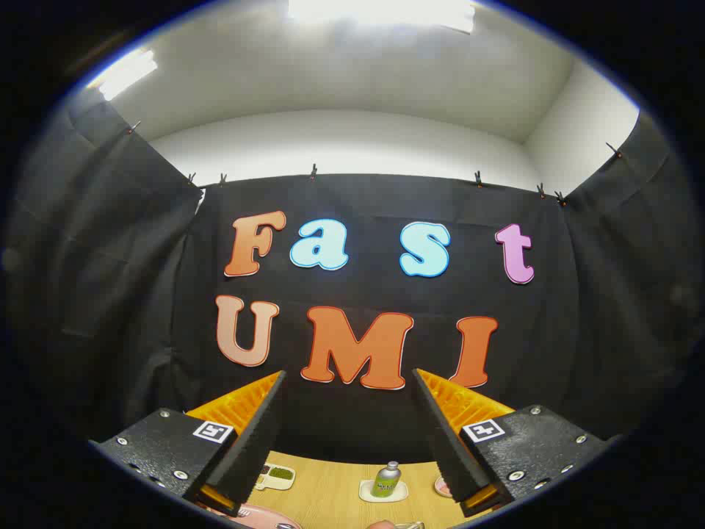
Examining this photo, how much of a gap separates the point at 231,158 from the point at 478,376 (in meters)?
2.261

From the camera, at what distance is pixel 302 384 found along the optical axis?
2.401 ft

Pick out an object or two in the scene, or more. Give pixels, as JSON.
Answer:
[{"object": "plate", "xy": [266, 519]}, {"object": "small green bottle", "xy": [386, 480]}, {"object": "small tray", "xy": [277, 477]}, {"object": "wooden table", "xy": [332, 492]}]

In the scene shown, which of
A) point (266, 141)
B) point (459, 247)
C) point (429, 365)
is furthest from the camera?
point (266, 141)

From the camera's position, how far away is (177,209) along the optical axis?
1022 millimetres

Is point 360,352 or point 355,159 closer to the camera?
point 360,352

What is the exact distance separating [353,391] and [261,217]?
0.900 meters

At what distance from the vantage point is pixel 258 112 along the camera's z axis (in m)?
1.787

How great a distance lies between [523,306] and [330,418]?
2.768 ft

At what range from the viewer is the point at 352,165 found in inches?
59.48

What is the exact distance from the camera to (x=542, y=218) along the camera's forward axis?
83.9 cm

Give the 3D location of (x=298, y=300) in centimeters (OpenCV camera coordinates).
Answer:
(-19.6, 14.7, 84.8)

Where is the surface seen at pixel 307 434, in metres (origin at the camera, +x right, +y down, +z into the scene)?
(-0.166, 0.708, 0.654)

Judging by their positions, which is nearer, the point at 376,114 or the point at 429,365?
the point at 429,365

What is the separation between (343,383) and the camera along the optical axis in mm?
718

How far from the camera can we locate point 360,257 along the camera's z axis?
874 millimetres

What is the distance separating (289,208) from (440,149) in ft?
4.356

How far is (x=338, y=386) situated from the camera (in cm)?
71.5
